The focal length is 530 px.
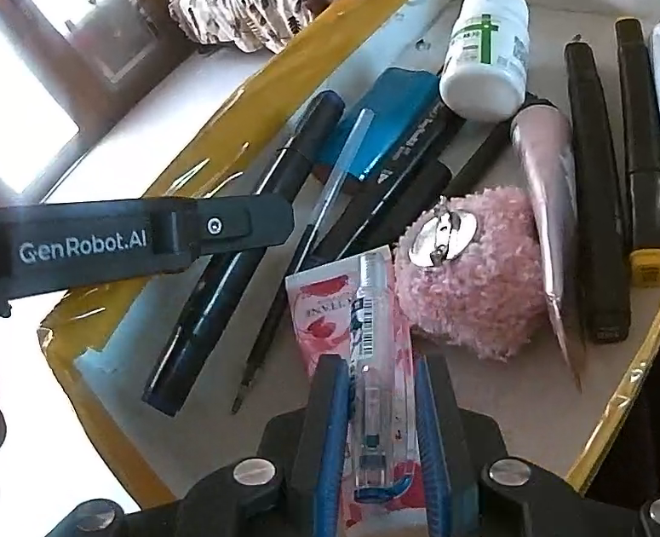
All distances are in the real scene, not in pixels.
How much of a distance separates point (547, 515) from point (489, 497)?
0.011m

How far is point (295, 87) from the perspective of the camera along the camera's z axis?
0.239 meters

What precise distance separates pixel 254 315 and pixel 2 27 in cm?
294.5

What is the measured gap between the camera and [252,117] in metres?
0.229

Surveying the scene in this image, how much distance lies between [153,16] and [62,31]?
1.807ft

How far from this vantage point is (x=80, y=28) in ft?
8.189

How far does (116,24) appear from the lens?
8.517 ft

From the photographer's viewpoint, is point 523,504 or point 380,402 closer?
point 523,504

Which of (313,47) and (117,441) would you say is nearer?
(117,441)

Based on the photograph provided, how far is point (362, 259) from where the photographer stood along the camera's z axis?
0.548ft

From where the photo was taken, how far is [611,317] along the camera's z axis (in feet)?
0.419

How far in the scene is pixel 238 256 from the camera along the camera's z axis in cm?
18.3

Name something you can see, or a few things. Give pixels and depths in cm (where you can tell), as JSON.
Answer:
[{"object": "pink fluffy compact", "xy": [473, 269], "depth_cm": 13.7}, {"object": "clear small tube", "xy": [375, 355]}, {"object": "pink sachet", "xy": [328, 312], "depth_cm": 16.3}, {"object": "white pill bottle", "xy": [485, 52], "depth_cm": 17.7}]

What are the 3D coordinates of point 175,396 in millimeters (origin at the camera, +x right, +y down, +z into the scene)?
(-52, 43, 166)

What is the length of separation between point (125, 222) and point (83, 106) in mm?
2990

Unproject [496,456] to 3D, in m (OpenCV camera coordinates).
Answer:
(0.028, 0.033, 0.084)

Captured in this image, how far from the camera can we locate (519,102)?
18.3cm

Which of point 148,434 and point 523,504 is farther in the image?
point 148,434
